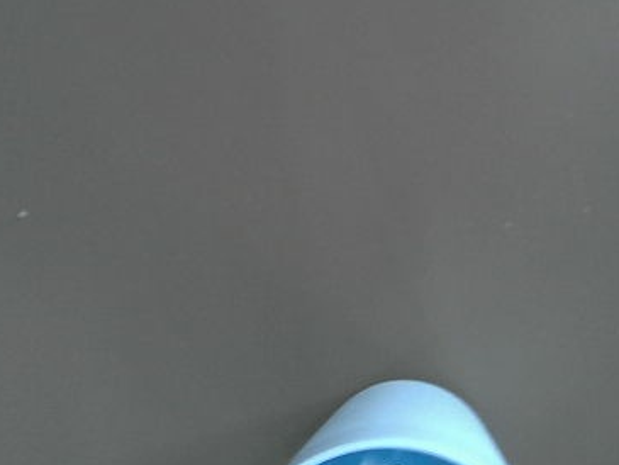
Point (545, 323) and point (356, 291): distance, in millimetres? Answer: Close to 61 mm.
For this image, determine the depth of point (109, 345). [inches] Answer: The camera is 10.8 in from point (109, 345).
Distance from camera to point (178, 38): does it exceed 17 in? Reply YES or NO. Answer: NO
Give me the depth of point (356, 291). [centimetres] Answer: 25.9 cm or so.
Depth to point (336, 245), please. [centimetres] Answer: Roughly 25.9 cm from the viewpoint.
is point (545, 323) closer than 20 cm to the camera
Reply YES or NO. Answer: NO
